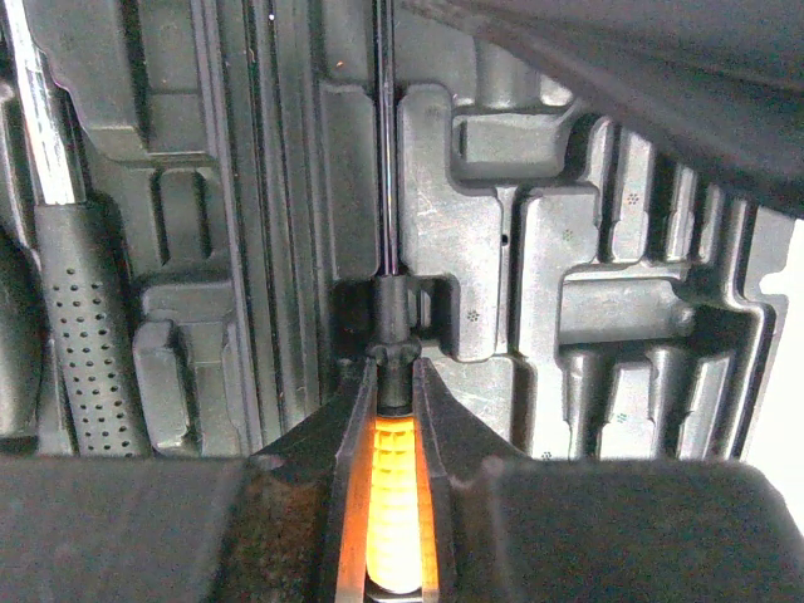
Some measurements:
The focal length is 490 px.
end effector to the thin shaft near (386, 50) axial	2 in
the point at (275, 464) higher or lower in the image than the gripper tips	lower
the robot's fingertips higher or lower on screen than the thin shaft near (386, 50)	lower
